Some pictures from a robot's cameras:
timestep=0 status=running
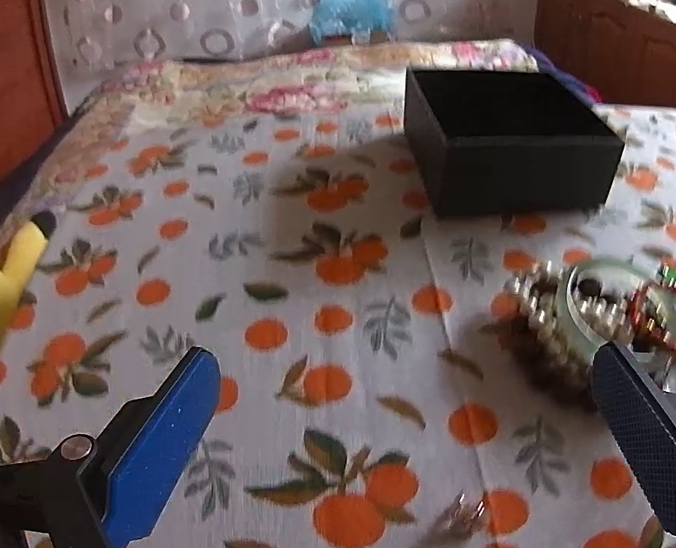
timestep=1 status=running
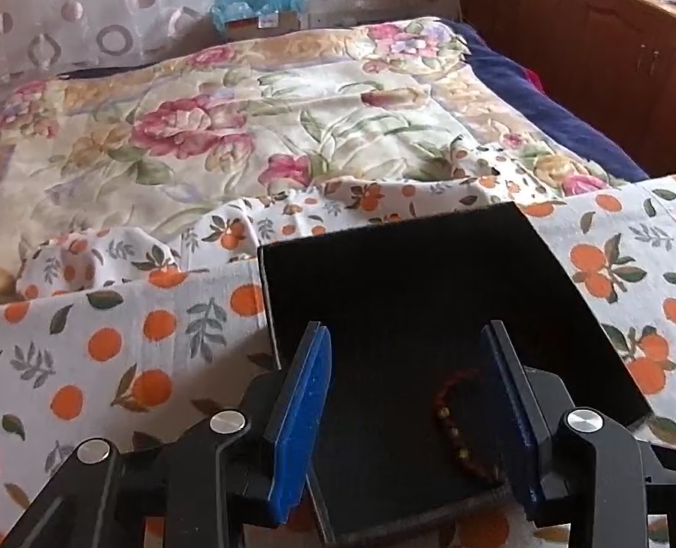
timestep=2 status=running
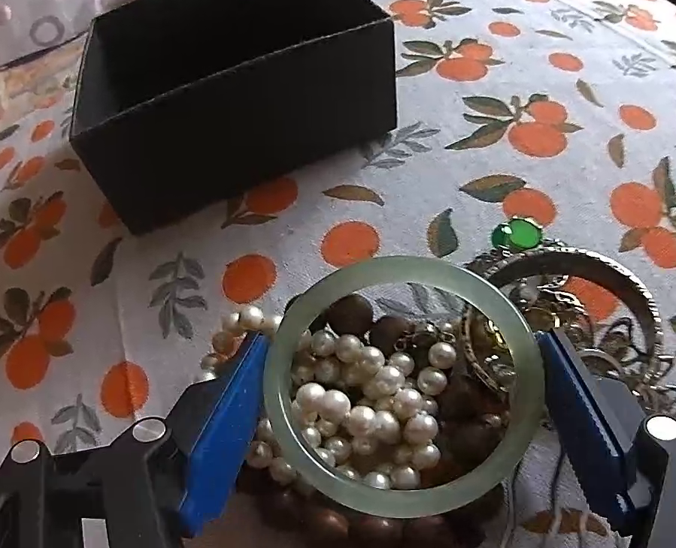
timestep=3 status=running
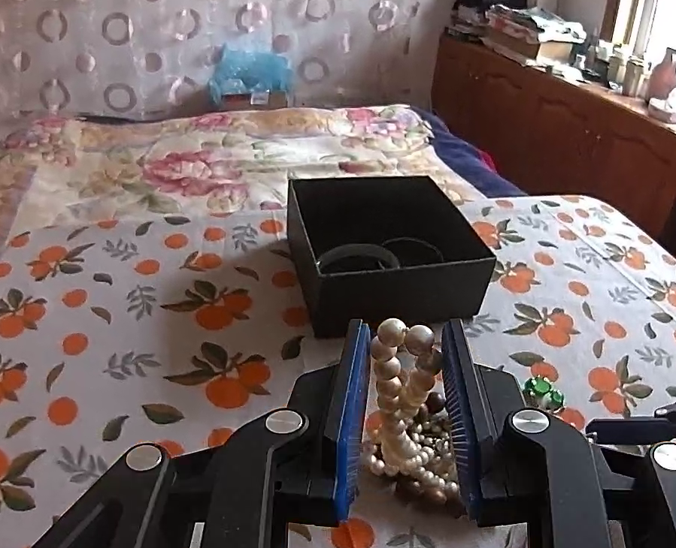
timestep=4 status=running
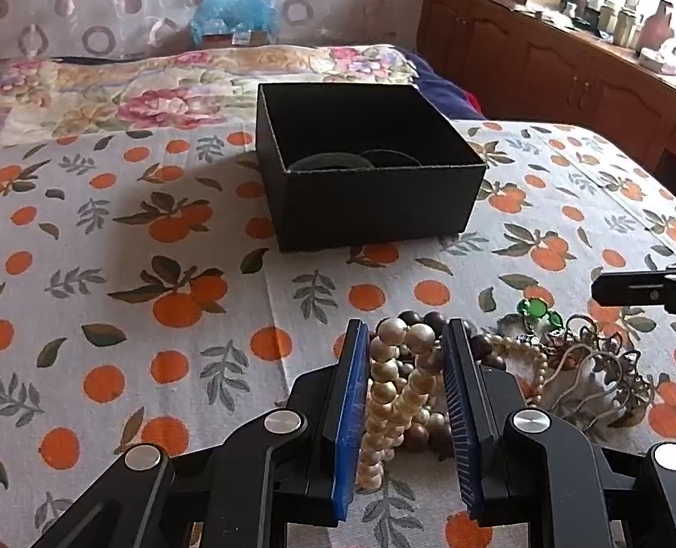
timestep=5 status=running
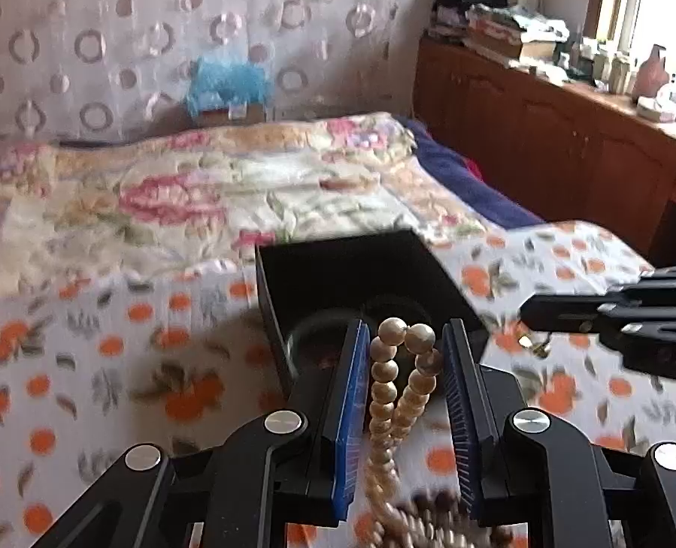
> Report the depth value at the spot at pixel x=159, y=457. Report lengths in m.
0.07 m
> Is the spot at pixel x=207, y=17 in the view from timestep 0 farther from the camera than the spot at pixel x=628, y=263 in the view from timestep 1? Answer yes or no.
yes
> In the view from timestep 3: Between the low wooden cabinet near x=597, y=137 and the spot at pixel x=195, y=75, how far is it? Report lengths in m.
1.72 m
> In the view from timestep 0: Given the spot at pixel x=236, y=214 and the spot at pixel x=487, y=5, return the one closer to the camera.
the spot at pixel x=236, y=214
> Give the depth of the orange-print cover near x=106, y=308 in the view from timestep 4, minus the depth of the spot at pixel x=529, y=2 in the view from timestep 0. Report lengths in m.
-1.66 m
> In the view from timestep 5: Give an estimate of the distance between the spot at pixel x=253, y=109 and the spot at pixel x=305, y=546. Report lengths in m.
1.92 m
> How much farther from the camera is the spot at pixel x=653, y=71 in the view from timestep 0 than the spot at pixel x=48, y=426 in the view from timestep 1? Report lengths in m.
1.10 m
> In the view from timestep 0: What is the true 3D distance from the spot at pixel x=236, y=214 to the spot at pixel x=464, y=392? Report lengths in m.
0.19 m
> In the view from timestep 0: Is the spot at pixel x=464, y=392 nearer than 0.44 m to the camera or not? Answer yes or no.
yes
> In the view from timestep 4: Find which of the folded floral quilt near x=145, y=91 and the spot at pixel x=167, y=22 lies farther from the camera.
the spot at pixel x=167, y=22
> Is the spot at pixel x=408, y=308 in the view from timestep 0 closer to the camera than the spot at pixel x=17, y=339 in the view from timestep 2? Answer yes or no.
no
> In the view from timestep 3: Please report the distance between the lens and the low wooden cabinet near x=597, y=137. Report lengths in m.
1.39 m
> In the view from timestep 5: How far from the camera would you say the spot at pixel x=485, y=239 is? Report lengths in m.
0.46 m
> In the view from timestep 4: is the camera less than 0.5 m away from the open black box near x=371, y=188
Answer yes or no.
yes
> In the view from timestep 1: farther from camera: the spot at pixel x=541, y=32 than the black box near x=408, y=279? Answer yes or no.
yes
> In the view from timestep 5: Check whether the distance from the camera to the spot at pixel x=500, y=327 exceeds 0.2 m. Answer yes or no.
yes
